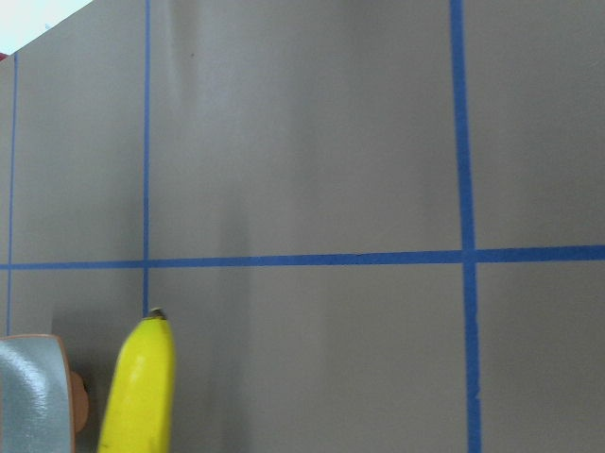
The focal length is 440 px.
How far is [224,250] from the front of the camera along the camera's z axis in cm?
48.5

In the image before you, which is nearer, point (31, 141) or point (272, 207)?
point (272, 207)

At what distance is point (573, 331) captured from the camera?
29.5 cm

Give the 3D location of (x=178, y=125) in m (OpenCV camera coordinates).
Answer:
(-0.154, -0.123, 0.539)

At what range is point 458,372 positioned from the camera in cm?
33.6

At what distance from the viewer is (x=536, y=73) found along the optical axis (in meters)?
0.314

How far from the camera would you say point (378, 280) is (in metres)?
0.378

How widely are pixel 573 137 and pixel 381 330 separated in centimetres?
20.7

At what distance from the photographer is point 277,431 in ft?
1.418

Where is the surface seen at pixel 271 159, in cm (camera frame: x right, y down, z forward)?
(-3.2, -6.8, 45.1)

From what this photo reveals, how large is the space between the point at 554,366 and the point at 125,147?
554 millimetres

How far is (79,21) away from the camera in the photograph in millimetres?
685

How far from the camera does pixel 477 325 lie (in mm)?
330

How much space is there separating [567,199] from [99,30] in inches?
25.97

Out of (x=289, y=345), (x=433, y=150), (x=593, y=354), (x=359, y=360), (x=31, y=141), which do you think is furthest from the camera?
(x=31, y=141)

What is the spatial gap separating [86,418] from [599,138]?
2.247ft

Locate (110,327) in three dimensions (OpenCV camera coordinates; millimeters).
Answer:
(-267, 141, 603)

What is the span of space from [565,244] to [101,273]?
22.42 inches

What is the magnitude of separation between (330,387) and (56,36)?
0.719 metres

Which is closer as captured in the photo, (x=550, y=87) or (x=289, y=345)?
(x=550, y=87)

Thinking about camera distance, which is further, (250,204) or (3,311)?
(3,311)

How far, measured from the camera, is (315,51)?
426mm

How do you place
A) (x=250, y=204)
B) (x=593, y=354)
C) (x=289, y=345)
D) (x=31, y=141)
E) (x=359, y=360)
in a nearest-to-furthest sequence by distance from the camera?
(x=593, y=354) < (x=359, y=360) < (x=289, y=345) < (x=250, y=204) < (x=31, y=141)
